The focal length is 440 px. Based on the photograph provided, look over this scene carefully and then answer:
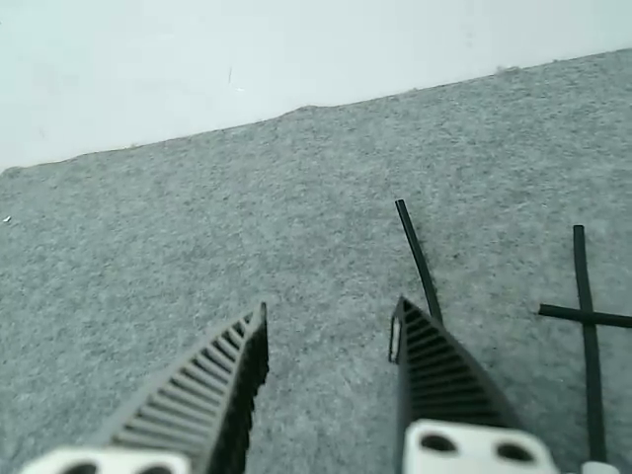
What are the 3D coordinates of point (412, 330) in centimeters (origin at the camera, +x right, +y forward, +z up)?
(2.4, 11.1, -2.3)

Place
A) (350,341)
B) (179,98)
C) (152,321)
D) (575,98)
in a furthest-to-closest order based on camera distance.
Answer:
(179,98), (575,98), (152,321), (350,341)

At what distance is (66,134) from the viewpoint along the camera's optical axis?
1.579 ft

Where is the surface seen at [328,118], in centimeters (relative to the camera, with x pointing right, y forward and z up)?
(1.3, 42.0, 11.2)

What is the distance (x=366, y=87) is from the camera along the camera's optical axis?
1.399 feet

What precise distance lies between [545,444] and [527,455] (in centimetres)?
13.0

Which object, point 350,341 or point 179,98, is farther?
point 179,98

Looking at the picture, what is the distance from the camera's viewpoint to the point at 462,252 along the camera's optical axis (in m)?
0.263

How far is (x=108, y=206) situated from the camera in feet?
1.315

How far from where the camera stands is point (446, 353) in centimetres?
10.0

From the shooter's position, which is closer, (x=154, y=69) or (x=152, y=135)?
(x=154, y=69)

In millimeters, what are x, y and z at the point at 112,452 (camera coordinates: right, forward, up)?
(-33, 73, -35)

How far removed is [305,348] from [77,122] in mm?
384

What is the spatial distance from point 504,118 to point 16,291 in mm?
403

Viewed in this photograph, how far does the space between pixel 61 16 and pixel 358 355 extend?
40.4 cm

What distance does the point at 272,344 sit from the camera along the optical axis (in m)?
0.245

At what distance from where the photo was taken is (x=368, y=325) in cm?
24.0

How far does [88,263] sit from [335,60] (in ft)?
0.903

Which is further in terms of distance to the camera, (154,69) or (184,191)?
(154,69)

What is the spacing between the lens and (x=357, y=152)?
0.367 metres

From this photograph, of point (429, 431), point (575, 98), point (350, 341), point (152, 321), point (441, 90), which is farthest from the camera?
point (441, 90)

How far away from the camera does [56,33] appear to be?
0.414m

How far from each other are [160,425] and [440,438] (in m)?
0.050
